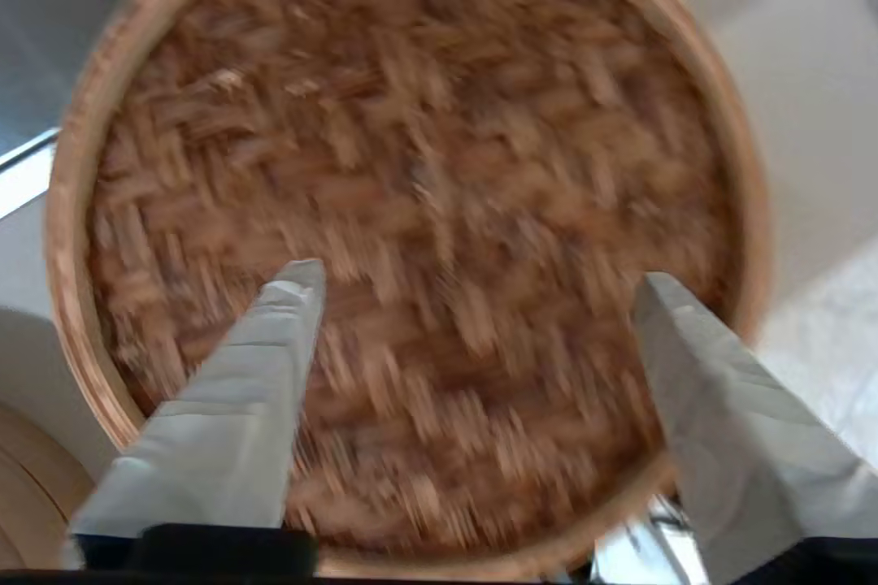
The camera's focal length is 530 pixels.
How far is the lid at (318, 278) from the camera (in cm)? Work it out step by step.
Physical size: about 25.5 cm
Edge pixels: (93, 278), (735, 278)
Size in pixels = 735 - 93 = 642 px
Depth = focal length * physical size / size in pixels = 530 * 25.5 / 642 = 21.1 cm
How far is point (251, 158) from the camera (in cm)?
20.1
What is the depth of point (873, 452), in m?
0.333
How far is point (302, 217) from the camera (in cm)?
20.3
